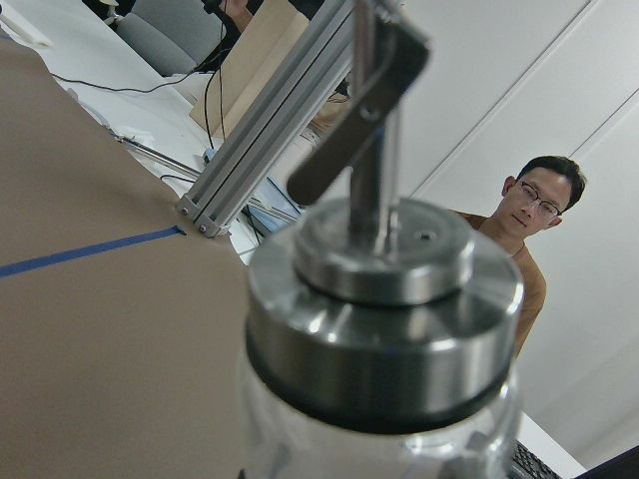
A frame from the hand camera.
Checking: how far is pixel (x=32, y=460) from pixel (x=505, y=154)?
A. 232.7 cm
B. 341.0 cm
A
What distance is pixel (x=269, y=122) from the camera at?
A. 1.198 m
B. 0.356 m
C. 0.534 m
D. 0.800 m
C
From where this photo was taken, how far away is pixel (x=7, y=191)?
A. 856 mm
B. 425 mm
B
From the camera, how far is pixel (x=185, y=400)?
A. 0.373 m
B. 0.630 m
A
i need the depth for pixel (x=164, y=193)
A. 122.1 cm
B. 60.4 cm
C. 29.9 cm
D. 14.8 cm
B
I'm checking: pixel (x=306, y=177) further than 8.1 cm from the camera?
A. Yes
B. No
A
